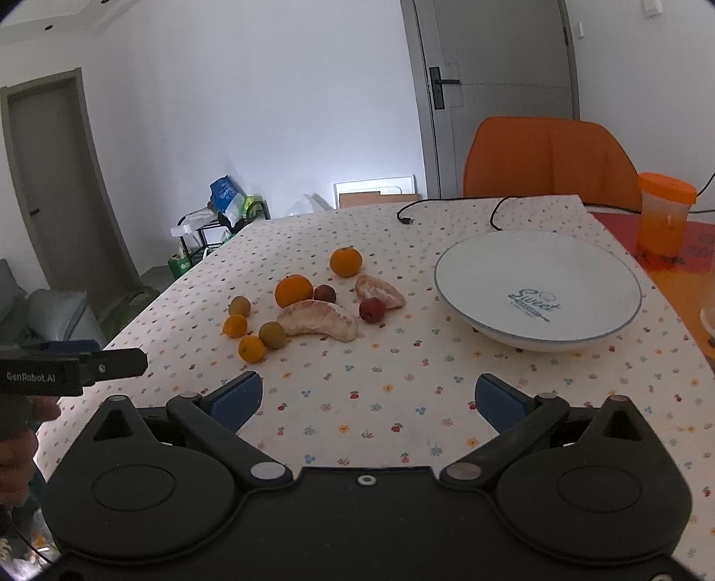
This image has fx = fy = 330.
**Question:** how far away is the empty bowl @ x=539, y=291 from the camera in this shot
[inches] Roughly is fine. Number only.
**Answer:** 12

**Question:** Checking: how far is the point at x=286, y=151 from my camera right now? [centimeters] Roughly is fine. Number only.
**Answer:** 181

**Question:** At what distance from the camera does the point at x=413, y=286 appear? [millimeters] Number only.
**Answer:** 365

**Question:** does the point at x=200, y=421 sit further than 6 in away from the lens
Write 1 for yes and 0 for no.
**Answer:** 0

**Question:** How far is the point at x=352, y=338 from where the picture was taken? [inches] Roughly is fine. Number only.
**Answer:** 12

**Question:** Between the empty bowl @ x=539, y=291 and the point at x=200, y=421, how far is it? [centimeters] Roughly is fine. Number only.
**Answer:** 33

